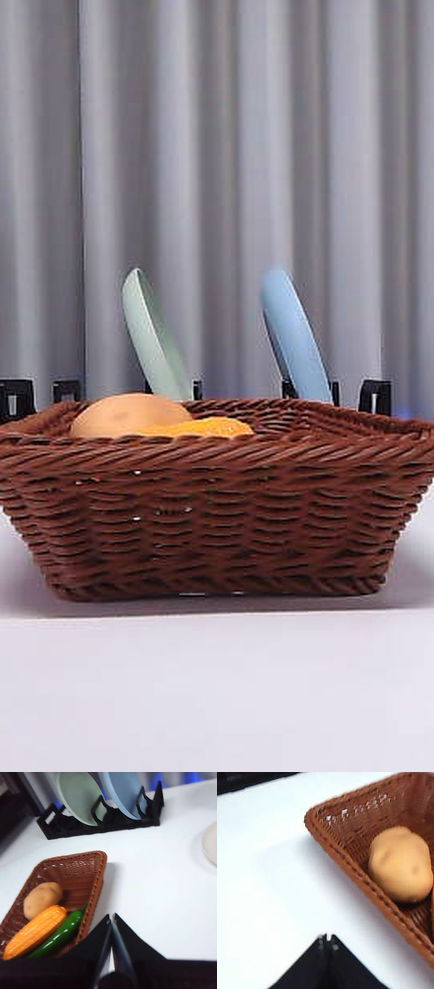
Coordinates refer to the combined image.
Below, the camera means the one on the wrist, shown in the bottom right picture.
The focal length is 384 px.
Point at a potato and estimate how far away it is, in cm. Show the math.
Location: (399, 863)
Edge pixels: (394, 827), (405, 902)
Span in the image = √((405 − 394)² + (902 − 827)²) = 76 px
Real span ≈ 8.2 cm
Distance = focal length × real span ÷ span in the image = 384 × 8.2 ÷ 76 = 41.4 cm
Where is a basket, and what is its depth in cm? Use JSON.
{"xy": [385, 806], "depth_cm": 51.0}
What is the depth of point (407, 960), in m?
0.382
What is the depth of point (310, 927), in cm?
42.0
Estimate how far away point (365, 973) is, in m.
0.100
